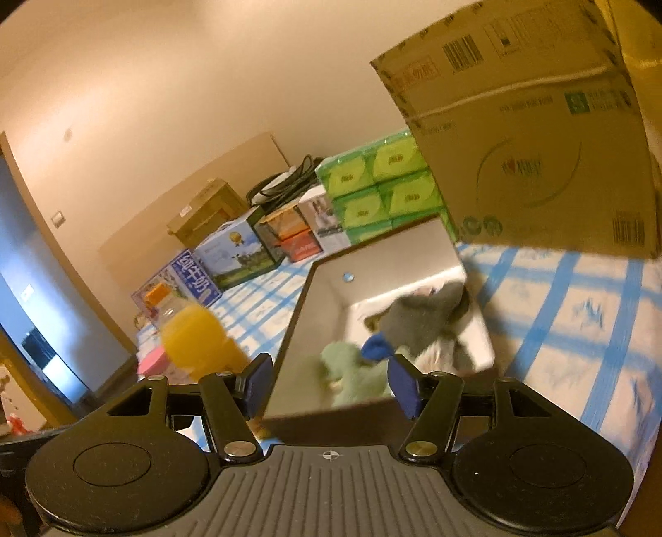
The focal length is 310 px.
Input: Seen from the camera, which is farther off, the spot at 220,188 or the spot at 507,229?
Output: spot at 220,188
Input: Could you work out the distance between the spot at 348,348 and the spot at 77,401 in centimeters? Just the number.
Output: 349
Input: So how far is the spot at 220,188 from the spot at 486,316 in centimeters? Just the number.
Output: 156
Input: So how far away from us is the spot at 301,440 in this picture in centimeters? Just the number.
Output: 30
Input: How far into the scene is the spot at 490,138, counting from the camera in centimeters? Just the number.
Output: 38
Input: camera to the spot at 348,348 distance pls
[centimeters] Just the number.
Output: 41
